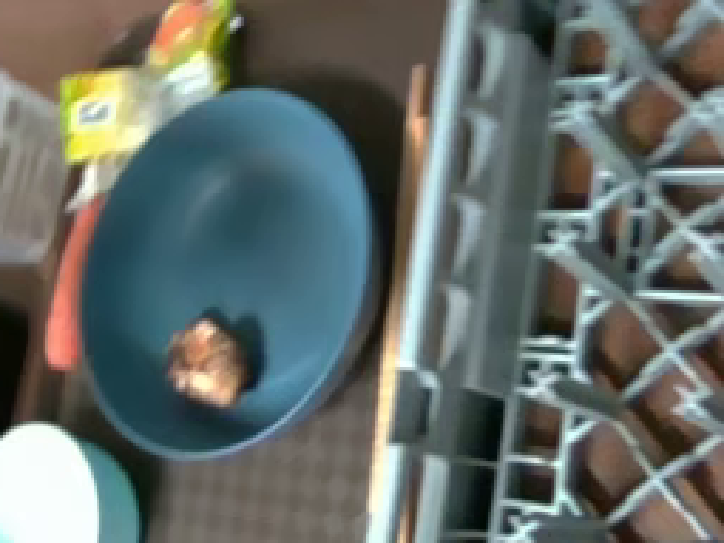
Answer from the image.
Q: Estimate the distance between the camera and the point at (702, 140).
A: Approximately 40.8cm.
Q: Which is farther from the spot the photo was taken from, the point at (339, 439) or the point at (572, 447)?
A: The point at (339, 439) is deeper.
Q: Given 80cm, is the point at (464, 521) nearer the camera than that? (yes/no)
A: Yes
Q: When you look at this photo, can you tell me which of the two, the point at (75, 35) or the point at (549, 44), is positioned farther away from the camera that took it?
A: The point at (75, 35) lies farther out.
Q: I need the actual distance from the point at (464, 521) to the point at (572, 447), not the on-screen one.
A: Just about 5.7cm.
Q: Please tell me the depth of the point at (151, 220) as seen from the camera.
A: Maybe 56.3cm.
